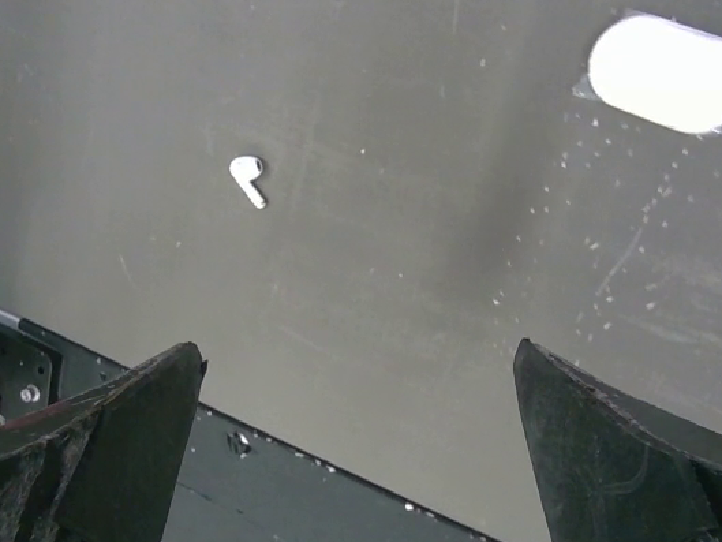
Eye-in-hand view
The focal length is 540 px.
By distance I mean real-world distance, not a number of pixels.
For the log: distance between the spot at <543, 217> and the spot at <234, 290>? Reply in plain English.
Estimated: 194 mm.
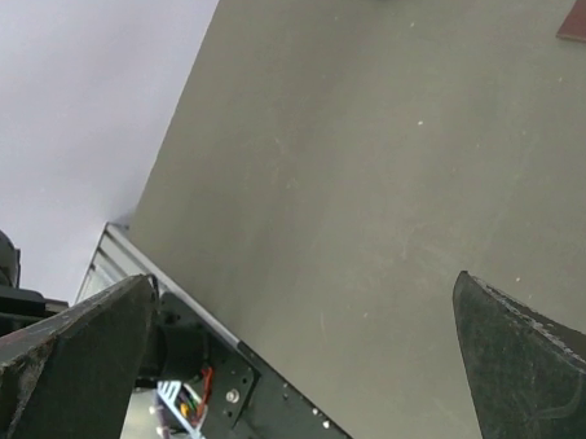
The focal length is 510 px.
For the log: distance between the spot at <62, 394> and the spot at <303, 297>? Reply in plain English.
Estimated: 431 mm.
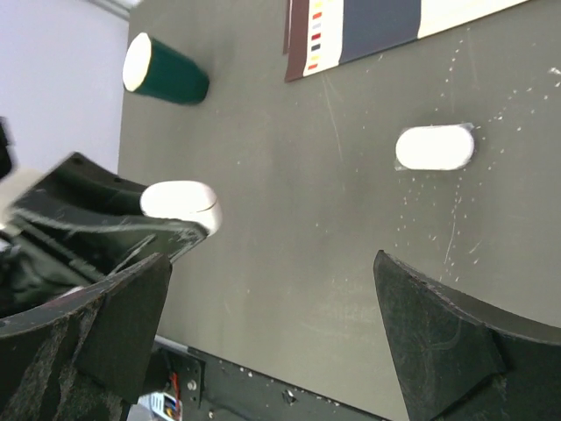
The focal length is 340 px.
For the log: distance between the spot at <430, 386> and the spot at <295, 314>? Reply in plain English.
Estimated: 329 mm.
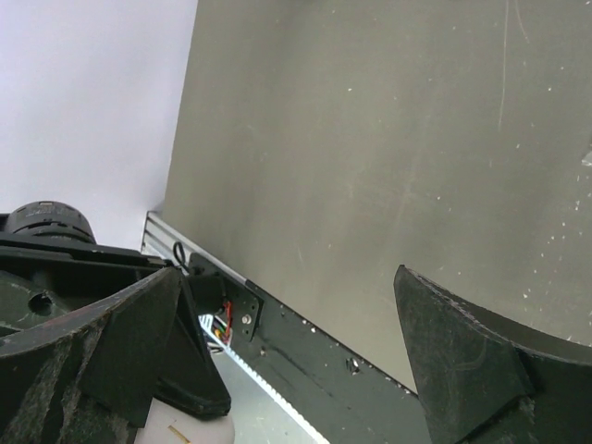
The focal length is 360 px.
For the log: distance between the spot at <43, 326> and the spot at <72, 28>? Reply in plain English.
Estimated: 683 mm.
